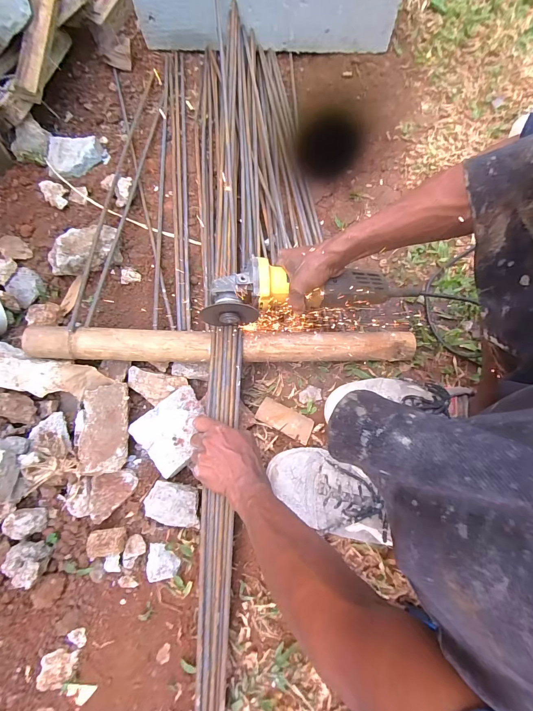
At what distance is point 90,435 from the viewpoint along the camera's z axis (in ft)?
1.561

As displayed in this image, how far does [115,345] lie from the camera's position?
19.13 inches

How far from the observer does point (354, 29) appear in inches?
28.47

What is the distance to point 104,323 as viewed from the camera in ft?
1.868

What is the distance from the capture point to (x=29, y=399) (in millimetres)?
479

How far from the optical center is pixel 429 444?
0.101 meters

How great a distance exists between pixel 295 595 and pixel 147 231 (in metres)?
0.617

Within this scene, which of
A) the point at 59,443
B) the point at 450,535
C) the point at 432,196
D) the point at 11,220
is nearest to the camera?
the point at 450,535

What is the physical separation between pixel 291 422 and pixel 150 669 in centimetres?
37.3

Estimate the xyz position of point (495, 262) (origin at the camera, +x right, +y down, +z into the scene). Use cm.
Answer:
(16.7, -6.8, 23.3)

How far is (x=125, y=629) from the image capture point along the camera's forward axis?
43.5 cm

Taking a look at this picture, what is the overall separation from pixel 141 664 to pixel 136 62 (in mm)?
1177

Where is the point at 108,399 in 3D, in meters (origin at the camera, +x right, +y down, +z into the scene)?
(-0.249, 0.069, 0.502)

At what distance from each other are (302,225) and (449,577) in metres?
0.617

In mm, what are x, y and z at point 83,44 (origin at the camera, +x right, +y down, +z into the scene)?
(-431, -732, 755)

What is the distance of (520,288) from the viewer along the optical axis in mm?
234

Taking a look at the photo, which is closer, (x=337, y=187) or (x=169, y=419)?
(x=169, y=419)

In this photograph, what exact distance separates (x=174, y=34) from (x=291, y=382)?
2.815ft

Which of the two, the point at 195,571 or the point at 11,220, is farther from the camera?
the point at 11,220

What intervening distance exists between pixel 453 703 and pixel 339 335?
0.419 meters

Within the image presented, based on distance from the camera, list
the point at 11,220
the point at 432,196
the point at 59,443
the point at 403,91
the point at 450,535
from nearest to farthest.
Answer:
the point at 450,535 < the point at 432,196 < the point at 59,443 < the point at 11,220 < the point at 403,91

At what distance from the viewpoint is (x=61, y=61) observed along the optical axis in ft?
2.410

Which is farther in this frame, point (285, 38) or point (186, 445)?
point (285, 38)
